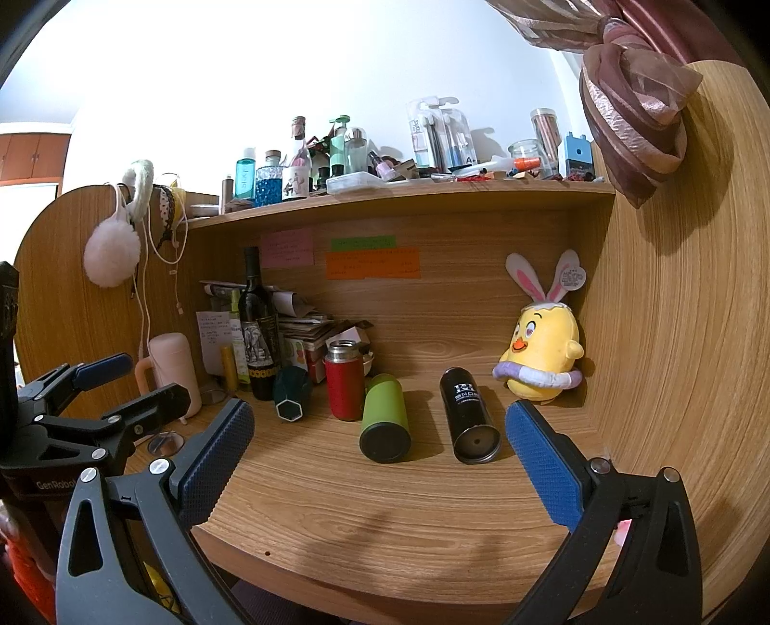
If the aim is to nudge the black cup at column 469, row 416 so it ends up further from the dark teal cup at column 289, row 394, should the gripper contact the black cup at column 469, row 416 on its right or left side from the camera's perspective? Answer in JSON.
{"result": "left"}
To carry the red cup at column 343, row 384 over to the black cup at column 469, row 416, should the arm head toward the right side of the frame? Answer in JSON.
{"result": "yes"}
